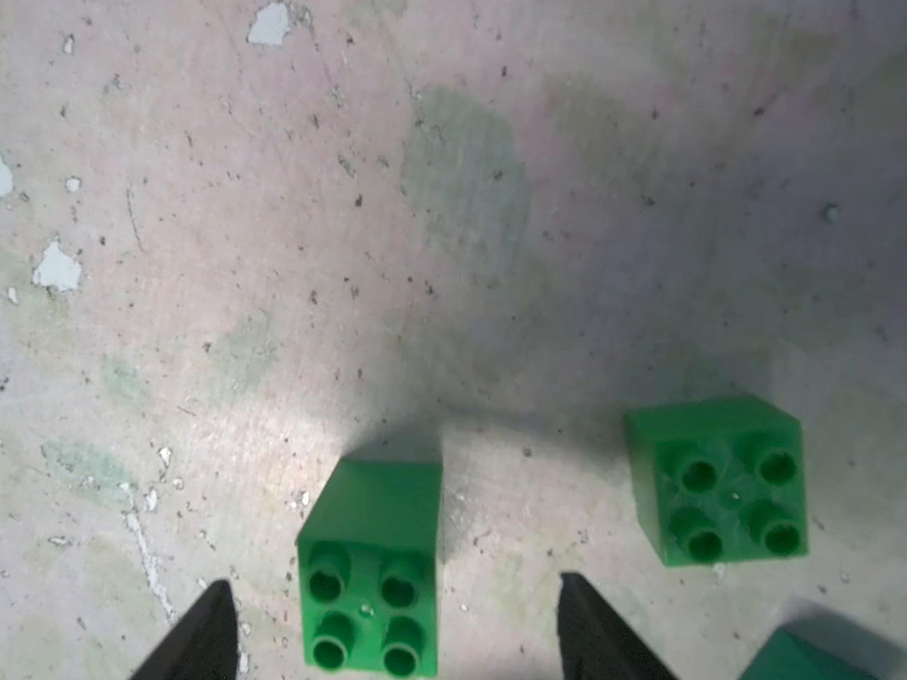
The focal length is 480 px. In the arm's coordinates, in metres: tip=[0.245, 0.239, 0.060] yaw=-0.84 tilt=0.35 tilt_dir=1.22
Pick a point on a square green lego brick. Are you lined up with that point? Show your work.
Square green lego brick: pixel (374, 591)
Where the gripper would land: (397, 557)
Gap right in the picture ≈ -0.005 m
Gap up in the picture ≈ -0.007 m
Picture right, in the arm's axes = (cos(yaw), sin(yaw)) = (cos(-0.84), sin(-0.84)) = (0.667, -0.745)
Picture up, in the arm's axes = (-sin(yaw), cos(yaw)) = (0.745, 0.667)
Move = gap right × picture right + gap up × picture up = -0.005 × (0.667, -0.745) + (-0.007) × (0.745, 0.667) = (-0.009, -0.001) m
Goal = tip + move = (0.245, 0.239) + (-0.009, -0.001) = (0.236, 0.238) m
Length of the move = √((-0.009)² + (-0.001)²) = 0.009 m
Lined up (within 0.02 m)? 0.009 < 0.02, so yes
